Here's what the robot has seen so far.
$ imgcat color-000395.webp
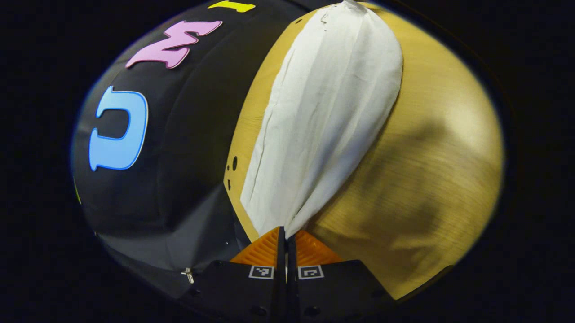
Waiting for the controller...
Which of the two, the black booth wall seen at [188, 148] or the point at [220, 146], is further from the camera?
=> the point at [220, 146]
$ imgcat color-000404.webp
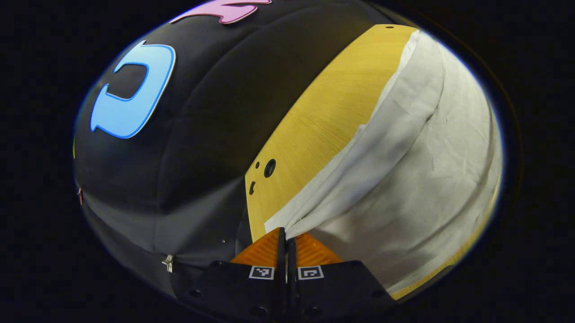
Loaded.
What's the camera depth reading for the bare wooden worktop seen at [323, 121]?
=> 27.0 cm
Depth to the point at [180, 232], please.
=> 38.8 cm
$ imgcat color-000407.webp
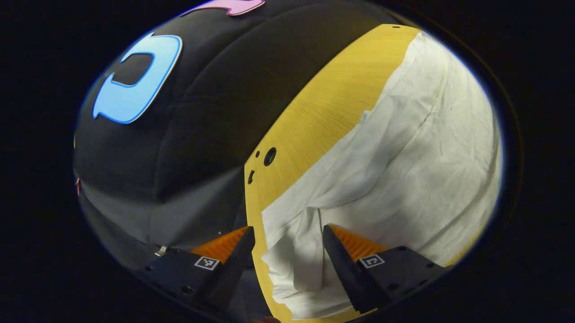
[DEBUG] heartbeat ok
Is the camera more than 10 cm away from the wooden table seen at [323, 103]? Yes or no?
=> yes
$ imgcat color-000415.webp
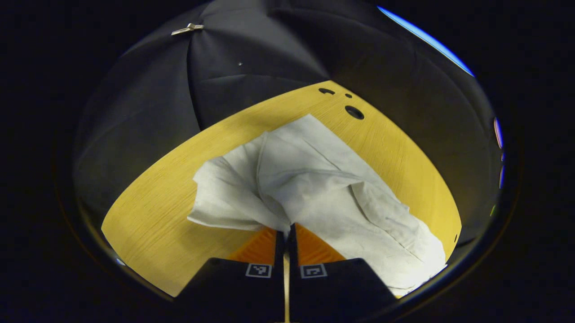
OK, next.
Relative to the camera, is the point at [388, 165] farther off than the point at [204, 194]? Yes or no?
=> yes
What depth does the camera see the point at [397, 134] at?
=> 32.1 cm
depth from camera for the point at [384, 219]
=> 14.5 cm
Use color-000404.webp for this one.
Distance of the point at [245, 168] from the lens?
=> 52.4 cm
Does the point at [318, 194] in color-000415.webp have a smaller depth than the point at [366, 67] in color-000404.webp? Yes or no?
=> yes
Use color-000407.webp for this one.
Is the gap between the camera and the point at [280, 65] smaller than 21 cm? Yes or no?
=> no
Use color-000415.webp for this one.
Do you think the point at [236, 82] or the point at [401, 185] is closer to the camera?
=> the point at [401, 185]
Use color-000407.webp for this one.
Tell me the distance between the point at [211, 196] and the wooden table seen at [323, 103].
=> 51.4 cm
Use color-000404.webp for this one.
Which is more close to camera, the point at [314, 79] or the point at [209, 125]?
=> the point at [209, 125]
